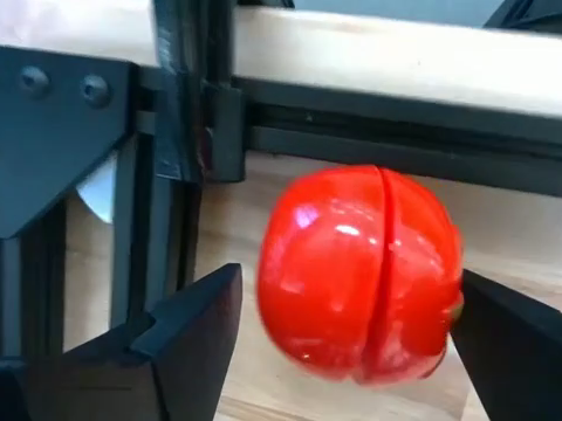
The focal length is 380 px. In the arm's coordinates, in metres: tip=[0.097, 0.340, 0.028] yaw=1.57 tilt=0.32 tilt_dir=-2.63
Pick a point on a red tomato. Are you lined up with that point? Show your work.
Red tomato: pixel (357, 275)
Going straight down, the gripper lands at: (342, 280)
Error right in the image ≈ 0.005 m
Error up in the image ≈ 0.008 m
Image right, in the arm's axes = (cos(yaw), sin(yaw)) = (cos(1.57), sin(1.57)) = (0.001, 1.000)
Image up, in the arm's axes = (-sin(yaw), cos(yaw)) = (-1.000, 0.001)
Move = error right · image right + error up · image up = 0.005 · (0.001, 1.000) + 0.008 · (-1.000, 0.001) = (-0.008, 0.005) m
Target = tip + move = (0.097, 0.340) + (-0.008, 0.005) = (0.089, 0.345) m
Length of the move = √((-0.008)² + 0.005²) = 0.009 m
Lined up (within 0.02 m)? 0.009 < 0.02, so yes
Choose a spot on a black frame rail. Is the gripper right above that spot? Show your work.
Black frame rail: pixel (422, 130)
Going straight down, the gripper lands at: (342, 280)
Error right in the image ≈ 0.022 m
Error up in the image ≈ 0.043 m
Image right, in the arm's axes = (cos(yaw), sin(yaw)) = (cos(1.57), sin(1.57)) = (0.001, 1.000)
Image up, in the arm's axes = (-sin(yaw), cos(yaw)) = (-1.000, 0.001)
Move = error right · image right + error up · image up = 0.022 · (0.001, 1.000) + 0.043 · (-1.000, 0.001) = (-0.043, 0.022) m
Target = tip + move = (0.097, 0.340) + (-0.043, 0.022) = (0.054, 0.362) m
Length of the move = √((-0.043)² + 0.022²) = 0.048 m
Lined up (within 0.02 m)? 0.048 ≥ 0.02, so no
